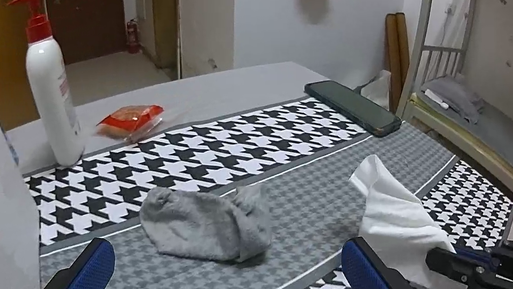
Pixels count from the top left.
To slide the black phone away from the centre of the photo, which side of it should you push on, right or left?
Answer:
left
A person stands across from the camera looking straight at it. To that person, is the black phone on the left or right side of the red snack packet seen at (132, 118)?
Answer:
left
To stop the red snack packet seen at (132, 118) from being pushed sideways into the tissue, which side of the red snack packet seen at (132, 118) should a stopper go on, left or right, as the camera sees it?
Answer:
right
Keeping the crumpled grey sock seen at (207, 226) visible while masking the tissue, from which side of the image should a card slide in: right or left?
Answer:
right
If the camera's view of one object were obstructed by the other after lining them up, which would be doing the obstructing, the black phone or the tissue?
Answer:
the tissue
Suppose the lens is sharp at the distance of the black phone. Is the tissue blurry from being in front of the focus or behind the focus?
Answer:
in front of the focus
